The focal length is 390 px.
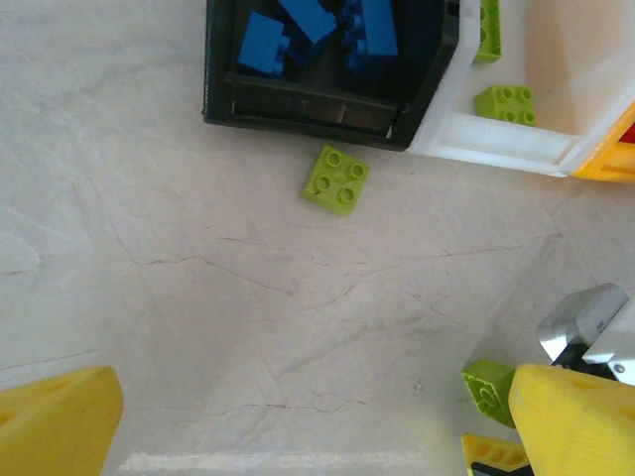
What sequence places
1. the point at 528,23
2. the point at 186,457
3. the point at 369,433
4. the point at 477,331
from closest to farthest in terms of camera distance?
the point at 186,457 < the point at 369,433 < the point at 477,331 < the point at 528,23

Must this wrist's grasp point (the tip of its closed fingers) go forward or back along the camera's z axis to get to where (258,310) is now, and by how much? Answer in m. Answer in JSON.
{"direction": "forward", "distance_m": 0.141}

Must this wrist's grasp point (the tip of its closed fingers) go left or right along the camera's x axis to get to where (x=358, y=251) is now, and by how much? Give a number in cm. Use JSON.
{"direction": "right", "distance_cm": 3.0}

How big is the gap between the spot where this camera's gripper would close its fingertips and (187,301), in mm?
150

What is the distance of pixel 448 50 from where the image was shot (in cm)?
19.2

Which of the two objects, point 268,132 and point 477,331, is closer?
point 268,132

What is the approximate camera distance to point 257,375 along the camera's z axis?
0.757ft

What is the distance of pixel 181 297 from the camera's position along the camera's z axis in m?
0.224

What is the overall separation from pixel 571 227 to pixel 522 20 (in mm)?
164

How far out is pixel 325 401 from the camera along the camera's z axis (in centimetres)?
24.0

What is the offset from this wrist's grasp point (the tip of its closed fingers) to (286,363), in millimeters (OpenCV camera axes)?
(-16, 40, 143)

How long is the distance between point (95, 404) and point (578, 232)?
334mm

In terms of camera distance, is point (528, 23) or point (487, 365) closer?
point (487, 365)

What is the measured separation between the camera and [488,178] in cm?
28.2

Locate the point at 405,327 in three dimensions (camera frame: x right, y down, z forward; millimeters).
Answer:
(62, 58, 256)

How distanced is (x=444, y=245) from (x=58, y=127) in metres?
0.248

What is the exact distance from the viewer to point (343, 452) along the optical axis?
0.786 feet

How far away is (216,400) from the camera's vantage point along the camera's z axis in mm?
224

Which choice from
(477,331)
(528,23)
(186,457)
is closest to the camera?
(186,457)

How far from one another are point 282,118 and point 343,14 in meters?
0.092

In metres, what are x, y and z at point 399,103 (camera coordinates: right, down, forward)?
(0.049, -0.076, 0.217)

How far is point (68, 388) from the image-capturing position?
7.7 cm

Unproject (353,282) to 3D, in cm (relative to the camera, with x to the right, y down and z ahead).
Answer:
(2.7, 2.7, 25.0)

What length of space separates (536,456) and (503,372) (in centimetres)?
17.7

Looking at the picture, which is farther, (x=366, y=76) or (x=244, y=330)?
(x=366, y=76)

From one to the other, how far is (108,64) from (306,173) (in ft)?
0.430

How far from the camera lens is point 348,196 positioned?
236 millimetres
